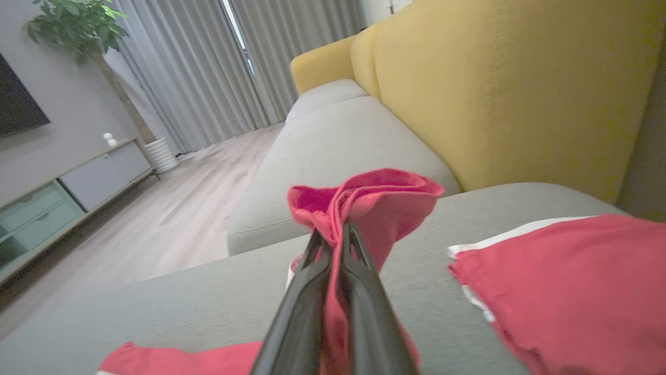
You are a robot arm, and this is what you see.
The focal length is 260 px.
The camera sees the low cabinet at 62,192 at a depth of 1.76m.
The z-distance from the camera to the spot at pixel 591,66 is 0.37m.
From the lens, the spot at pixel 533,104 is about 0.40m away.
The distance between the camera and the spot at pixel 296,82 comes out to 2.50m.
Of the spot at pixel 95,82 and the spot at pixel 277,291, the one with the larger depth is the spot at pixel 95,82.
